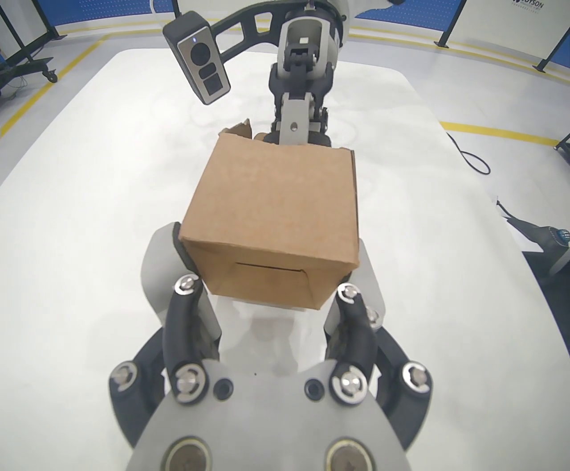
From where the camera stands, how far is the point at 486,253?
214 millimetres

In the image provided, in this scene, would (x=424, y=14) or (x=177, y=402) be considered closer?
(x=177, y=402)

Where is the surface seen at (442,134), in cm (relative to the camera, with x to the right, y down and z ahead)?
(27.2, -16.8, 32.5)

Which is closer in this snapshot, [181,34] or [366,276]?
[366,276]

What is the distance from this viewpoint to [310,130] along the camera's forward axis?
175 millimetres

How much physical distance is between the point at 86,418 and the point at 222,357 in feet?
0.304

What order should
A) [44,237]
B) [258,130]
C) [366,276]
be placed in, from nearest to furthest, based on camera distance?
[366,276], [44,237], [258,130]

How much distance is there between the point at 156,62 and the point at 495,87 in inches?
114.21

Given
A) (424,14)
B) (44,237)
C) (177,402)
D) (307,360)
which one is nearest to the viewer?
(177,402)

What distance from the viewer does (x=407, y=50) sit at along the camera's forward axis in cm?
206.7

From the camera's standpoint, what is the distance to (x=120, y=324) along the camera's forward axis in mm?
154

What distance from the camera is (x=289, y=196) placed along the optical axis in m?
0.103

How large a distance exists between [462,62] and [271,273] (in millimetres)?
3328

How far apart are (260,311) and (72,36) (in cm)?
387.9

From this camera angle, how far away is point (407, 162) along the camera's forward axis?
28.1 centimetres

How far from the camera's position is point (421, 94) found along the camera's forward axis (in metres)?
1.591

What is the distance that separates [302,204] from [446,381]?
178 mm

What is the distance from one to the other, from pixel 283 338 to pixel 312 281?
72 millimetres

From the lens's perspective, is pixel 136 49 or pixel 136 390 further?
pixel 136 49

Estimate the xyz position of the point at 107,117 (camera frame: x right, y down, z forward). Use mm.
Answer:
(-233, -171, 285)

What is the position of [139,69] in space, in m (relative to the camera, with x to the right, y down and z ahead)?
(-0.240, -0.305, 0.361)

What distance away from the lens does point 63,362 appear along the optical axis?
0.137 meters

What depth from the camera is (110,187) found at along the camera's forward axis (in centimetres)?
22.1
